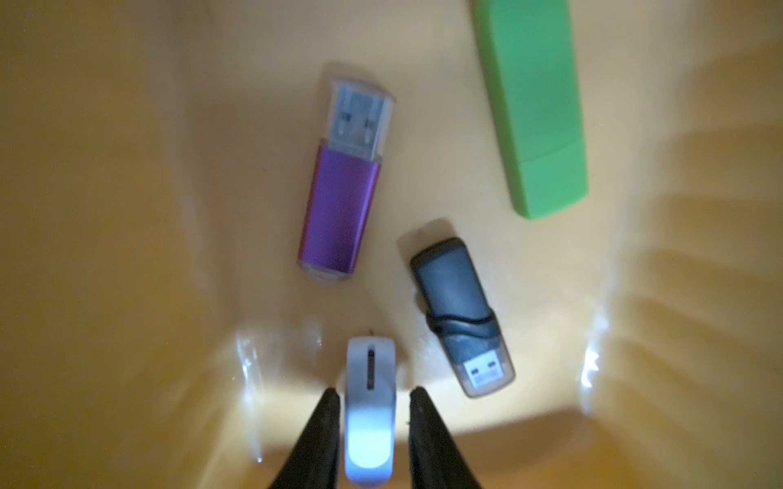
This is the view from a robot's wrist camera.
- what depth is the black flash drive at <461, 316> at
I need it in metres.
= 0.09
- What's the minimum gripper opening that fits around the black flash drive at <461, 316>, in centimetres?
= 2
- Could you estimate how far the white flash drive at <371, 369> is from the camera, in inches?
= 3
